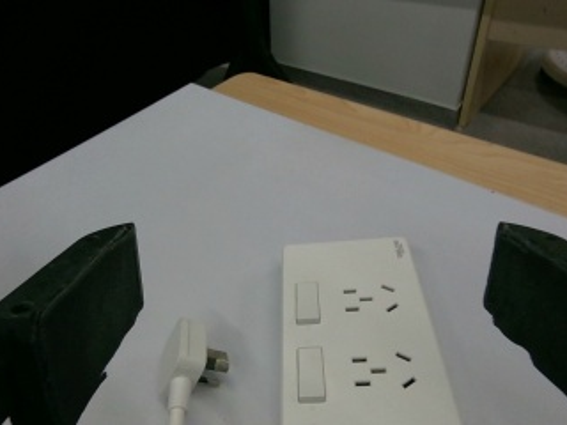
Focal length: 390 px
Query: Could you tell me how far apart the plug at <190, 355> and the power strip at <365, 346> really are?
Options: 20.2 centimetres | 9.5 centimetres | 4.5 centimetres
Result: 9.5 centimetres
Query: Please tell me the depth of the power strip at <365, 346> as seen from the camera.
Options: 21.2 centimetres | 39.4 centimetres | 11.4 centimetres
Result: 21.2 centimetres
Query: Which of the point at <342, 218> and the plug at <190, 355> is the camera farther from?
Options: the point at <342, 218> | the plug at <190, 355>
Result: the point at <342, 218>
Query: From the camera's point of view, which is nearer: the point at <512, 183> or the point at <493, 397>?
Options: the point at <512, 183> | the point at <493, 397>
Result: the point at <493, 397>
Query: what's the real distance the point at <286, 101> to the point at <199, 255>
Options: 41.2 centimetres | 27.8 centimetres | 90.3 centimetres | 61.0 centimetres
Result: 27.8 centimetres
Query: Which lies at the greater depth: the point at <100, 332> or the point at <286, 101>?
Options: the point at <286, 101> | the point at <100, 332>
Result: the point at <286, 101>
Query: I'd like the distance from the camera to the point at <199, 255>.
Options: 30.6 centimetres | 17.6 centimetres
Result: 30.6 centimetres
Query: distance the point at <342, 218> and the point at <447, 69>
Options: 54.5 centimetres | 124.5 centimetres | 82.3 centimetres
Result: 124.5 centimetres
